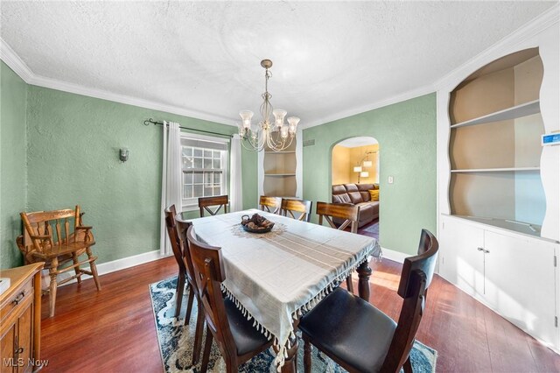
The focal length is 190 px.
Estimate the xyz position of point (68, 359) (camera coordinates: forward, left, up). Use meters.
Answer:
(1.38, 1.51, -1.23)

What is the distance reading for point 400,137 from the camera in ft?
9.23

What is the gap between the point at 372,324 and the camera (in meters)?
1.06

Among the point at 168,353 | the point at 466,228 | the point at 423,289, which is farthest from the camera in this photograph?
the point at 466,228

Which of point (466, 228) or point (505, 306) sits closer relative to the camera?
point (505, 306)

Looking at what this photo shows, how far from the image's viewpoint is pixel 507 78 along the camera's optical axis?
2.08 meters

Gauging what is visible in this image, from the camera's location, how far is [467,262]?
2.10 m

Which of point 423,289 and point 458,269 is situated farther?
point 458,269

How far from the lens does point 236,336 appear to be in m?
1.01

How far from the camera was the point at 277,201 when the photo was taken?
2.85 metres

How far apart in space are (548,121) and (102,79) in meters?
4.25

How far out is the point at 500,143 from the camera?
215 centimetres

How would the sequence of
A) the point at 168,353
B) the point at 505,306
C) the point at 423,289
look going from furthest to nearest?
the point at 505,306 > the point at 168,353 > the point at 423,289

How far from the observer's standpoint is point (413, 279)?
0.70m

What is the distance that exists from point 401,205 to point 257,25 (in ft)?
9.34

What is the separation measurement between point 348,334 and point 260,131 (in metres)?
3.96

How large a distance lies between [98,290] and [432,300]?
12.0ft

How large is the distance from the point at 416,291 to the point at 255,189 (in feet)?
11.8

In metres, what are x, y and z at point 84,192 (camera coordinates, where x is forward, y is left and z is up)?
(2.49, 2.53, -0.07)

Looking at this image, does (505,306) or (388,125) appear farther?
(388,125)

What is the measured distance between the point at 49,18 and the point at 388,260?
439cm

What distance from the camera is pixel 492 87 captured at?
2164mm

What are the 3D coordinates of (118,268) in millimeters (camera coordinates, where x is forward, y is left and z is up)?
(2684, 2245, -1138)
